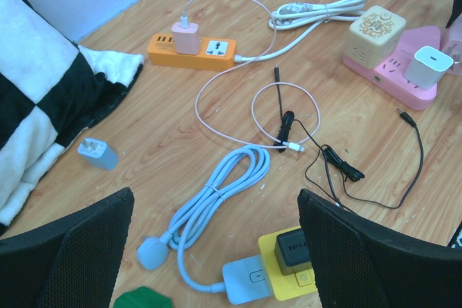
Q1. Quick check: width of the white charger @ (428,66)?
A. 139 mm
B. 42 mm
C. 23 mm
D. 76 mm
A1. B. 42 mm

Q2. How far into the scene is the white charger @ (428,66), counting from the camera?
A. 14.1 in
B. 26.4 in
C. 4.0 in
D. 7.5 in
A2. A. 14.1 in

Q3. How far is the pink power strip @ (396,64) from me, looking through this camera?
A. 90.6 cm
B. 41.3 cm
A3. B. 41.3 cm

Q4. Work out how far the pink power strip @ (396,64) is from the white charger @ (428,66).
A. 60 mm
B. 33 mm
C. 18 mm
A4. A. 60 mm

